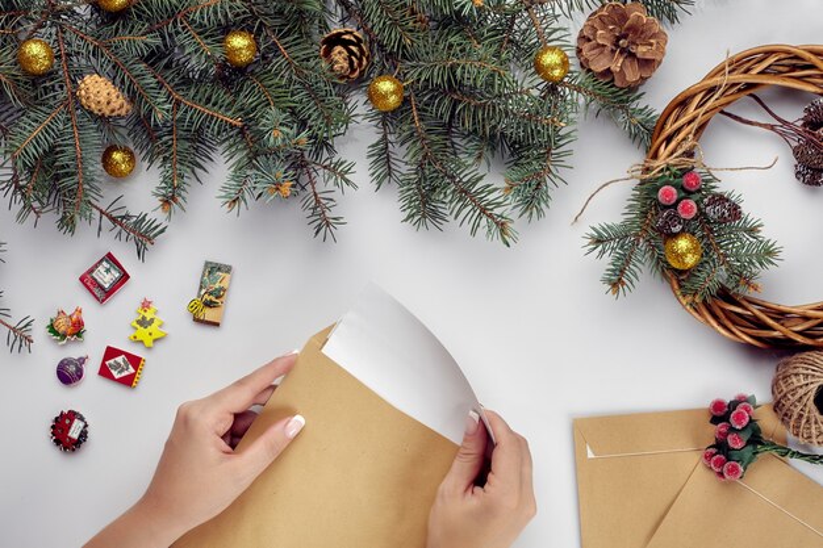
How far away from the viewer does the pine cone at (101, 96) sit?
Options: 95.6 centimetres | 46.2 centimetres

95.6 centimetres

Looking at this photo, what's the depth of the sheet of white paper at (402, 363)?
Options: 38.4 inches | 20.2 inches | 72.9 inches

38.4 inches

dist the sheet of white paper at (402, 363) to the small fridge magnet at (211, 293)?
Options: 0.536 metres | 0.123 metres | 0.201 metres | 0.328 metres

0.201 metres

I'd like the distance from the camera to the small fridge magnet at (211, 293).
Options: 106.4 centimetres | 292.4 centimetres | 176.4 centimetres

106.4 centimetres

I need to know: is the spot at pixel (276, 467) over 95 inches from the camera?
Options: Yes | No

No

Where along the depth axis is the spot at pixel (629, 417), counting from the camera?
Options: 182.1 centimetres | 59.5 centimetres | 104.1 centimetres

104.1 centimetres

